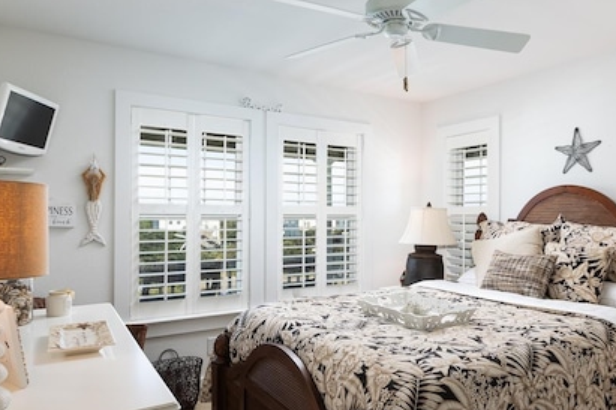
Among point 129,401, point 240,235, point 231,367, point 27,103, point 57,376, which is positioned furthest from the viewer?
point 240,235

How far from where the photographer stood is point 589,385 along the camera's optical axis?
1980 millimetres

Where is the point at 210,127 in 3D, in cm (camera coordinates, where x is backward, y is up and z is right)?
(-398, 60, -74)

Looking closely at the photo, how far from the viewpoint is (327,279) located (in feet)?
14.7

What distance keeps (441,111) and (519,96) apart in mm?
933

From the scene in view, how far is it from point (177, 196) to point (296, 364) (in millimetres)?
2181

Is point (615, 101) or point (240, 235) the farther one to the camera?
point (240, 235)

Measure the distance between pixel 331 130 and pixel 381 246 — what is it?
1.22 m

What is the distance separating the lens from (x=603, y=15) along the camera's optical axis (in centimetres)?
273

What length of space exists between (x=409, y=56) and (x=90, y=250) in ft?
8.24

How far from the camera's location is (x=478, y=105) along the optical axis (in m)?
4.34

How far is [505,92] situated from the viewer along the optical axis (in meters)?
4.08

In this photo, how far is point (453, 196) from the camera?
4616 millimetres

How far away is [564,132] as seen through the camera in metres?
3.60

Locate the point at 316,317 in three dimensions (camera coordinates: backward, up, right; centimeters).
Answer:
(-244, -56, 5)

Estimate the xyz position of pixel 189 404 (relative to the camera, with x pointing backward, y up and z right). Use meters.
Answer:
(-3.44, -1.36, -0.79)

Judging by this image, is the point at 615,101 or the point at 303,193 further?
the point at 303,193

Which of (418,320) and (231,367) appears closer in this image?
(418,320)

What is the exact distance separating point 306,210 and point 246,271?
753 millimetres

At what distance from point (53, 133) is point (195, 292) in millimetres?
1468

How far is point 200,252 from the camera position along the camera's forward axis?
3.94m

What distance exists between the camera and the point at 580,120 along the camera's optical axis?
3.48 meters

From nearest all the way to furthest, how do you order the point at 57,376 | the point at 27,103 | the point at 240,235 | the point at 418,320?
the point at 57,376
the point at 418,320
the point at 27,103
the point at 240,235
